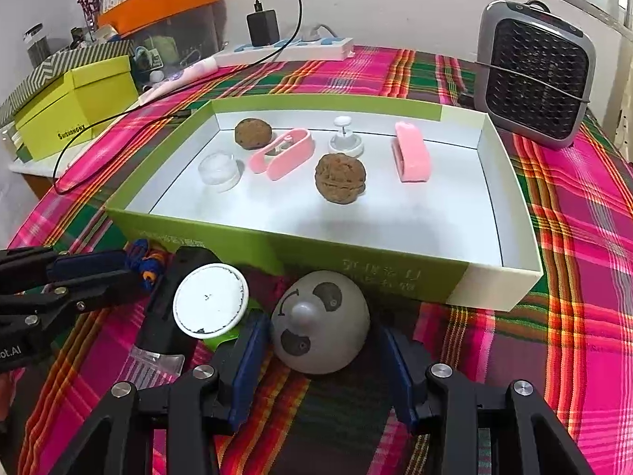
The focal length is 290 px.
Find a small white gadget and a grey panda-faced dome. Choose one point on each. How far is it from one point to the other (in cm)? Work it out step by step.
Small white gadget: pixel (346, 137), depth ≈ 18.6 cm
Grey panda-faced dome: pixel (320, 327), depth ≈ 10.7 cm
Gap in the image plane ≈ 10.7 cm
Depth gap = 18.6 − 10.7 = 7.9 cm
Distance = √(gap in the image plane² + depth gap²) = √(10.7² + 7.9²) = 13.3 cm
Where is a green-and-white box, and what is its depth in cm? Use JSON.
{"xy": [482, 284], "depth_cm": 10.5}
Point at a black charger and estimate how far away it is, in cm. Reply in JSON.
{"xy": [263, 29], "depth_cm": 37.8}
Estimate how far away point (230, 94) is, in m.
0.323
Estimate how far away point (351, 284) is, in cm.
11.8
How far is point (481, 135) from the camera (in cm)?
18.7
